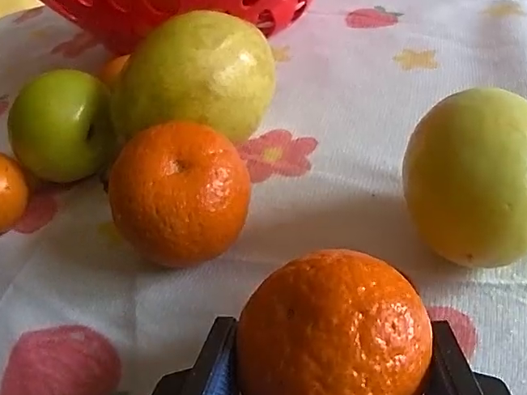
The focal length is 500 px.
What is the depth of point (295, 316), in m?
0.096
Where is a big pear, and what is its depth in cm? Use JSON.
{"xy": [198, 82], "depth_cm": 16.4}
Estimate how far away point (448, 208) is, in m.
0.127
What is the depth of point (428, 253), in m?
0.154
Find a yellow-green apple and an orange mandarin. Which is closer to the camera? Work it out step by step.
Yellow-green apple: pixel (484, 176), depth ≈ 12.1 cm
Orange mandarin: pixel (336, 346), depth ≈ 9.2 cm
Depths: 9.2 < 12.1
Answer: orange mandarin
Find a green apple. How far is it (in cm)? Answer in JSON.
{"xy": [61, 123], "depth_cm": 17.3}
